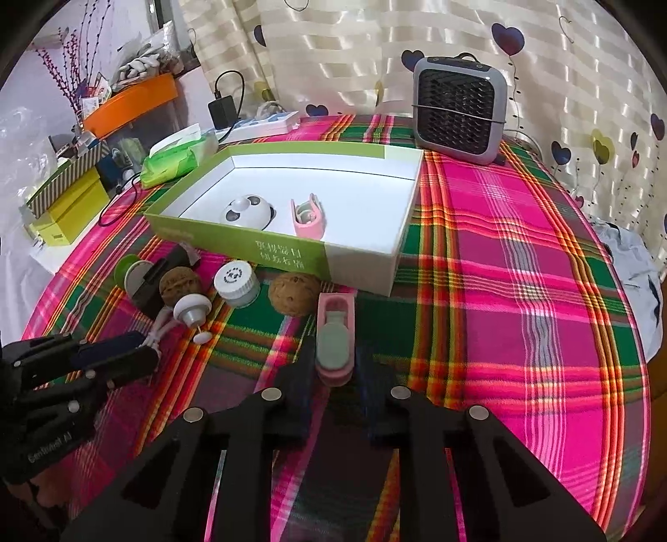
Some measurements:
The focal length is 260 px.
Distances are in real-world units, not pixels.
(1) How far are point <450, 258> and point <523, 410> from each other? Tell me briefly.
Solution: approx 11.3 cm
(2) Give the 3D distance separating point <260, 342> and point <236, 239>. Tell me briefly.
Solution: Straight line: 7.3 cm.
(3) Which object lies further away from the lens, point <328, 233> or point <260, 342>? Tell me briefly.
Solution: Point <328, 233> is farther.
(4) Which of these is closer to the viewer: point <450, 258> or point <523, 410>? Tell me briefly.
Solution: Going with point <523, 410>.
